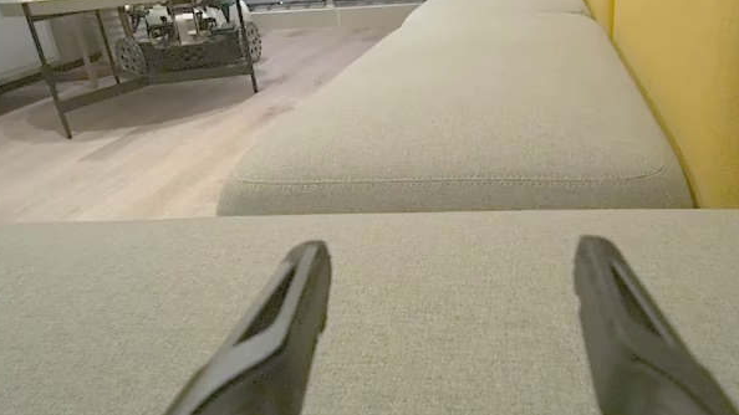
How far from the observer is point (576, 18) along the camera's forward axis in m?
1.481

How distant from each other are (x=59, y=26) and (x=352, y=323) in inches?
124.77

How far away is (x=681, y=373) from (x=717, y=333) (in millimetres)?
279

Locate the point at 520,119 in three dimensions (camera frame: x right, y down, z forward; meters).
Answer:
(0.185, -0.107, 0.736)

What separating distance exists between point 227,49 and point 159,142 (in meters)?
1.137

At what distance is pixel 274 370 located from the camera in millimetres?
83

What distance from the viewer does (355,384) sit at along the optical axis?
31.2 centimetres

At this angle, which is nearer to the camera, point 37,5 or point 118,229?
point 118,229

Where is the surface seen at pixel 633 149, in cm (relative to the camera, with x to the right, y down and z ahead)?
(29.9, -6.5, 66.7)

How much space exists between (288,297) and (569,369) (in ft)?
0.787

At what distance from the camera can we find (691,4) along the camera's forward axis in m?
0.696

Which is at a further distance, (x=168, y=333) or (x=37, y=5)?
(x=37, y=5)

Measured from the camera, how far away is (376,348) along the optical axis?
1.099ft

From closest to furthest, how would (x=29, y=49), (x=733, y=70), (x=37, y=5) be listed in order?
(x=733, y=70)
(x=37, y=5)
(x=29, y=49)

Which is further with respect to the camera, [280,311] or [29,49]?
[29,49]

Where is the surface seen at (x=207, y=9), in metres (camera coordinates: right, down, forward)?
(-0.817, -1.011, 3.243)

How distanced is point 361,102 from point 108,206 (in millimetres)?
1007

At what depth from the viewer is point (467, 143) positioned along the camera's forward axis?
0.709m

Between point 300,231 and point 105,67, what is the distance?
10.307 feet

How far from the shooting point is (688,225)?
0.430 meters

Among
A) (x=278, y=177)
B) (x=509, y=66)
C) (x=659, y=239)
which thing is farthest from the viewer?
(x=509, y=66)

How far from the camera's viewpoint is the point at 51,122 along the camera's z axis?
251.5 centimetres

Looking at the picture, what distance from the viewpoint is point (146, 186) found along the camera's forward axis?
68.56 inches
